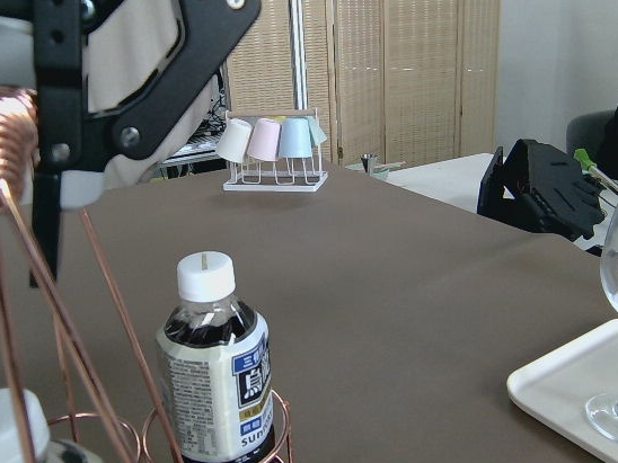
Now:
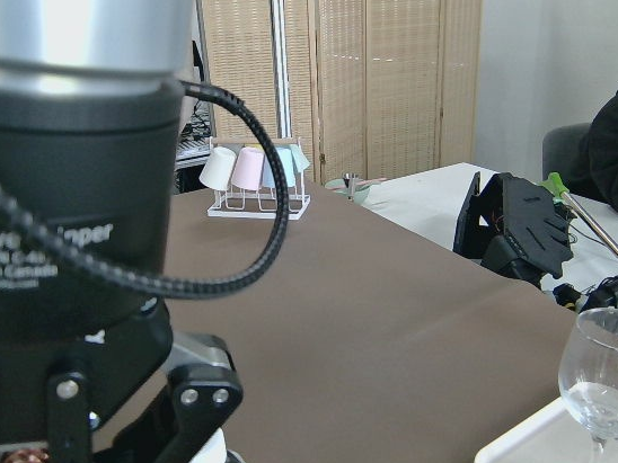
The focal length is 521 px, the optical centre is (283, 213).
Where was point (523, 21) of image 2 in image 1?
[543, 23]
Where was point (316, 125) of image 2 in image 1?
[333, 119]
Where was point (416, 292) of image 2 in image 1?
[439, 246]
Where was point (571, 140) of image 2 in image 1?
[596, 126]
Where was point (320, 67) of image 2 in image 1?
[338, 61]
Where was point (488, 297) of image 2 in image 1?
[516, 249]
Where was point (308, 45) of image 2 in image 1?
[326, 39]
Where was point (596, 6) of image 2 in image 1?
[616, 4]
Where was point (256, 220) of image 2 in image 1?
[273, 192]
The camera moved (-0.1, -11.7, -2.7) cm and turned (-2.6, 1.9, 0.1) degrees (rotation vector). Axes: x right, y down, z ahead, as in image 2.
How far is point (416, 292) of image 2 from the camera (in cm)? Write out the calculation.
In image 1: (439, 246)
Lens distortion: small
Without the rotation = (439, 246) rotated by (2.6, -1.9, -0.1) degrees = (420, 222)
Parallax in y = 222 - 292 = -70 px
Pixels from centre = 222 - 213 = 9 px
Depth = (focal length * move down - pixels from centre * move ahead) / parallax = (521 * (-11.7) - 9 * (-2.7)) / (-70) = (-6095.7 - (-24.3)) / (-70) = -6071.4 / (-70) = 86.7 cm
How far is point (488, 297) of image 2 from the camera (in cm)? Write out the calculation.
In image 1: (516, 249)
Lens distortion: small
Without the rotation = (516, 249) rotated by (2.6, -1.9, -0.1) degrees = (495, 225)
Parallax in y = 225 - 297 = -72 px
Pixels from centre = 225 - 213 = 12 px
Depth = (focal length * move down - pixels from centre * move ahead) / parallax = (521 * (-11.7) - 12 * (-2.7)) / (-72) = (-6095.7 - (-32.4)) / (-72) = -6063.3 / (-72) = 84.2 cm
